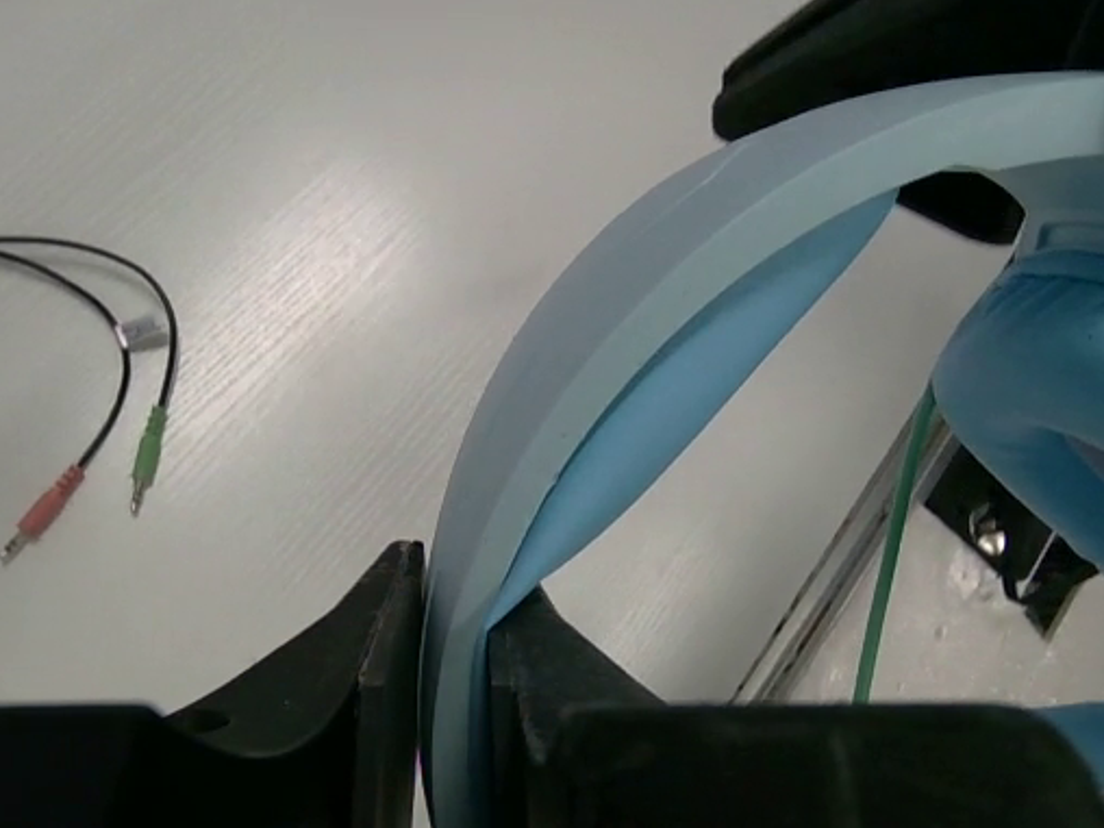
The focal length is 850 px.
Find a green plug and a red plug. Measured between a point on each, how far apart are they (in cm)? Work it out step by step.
Green plug: pixel (151, 444), depth ≈ 37.4 cm
Red plug: pixel (44, 511), depth ≈ 35.5 cm
Offset across the image ≈ 4.8 cm
Depth offset = 37.4 - 35.5 = 1.9 cm
Straight-line distance = sqrt(offset across the image^2 + depth offset^2) = sqrt(4.8^2 + 1.9^2) = 5.2 cm
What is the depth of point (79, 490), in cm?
36.6
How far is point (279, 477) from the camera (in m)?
0.390
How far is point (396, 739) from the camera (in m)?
0.102
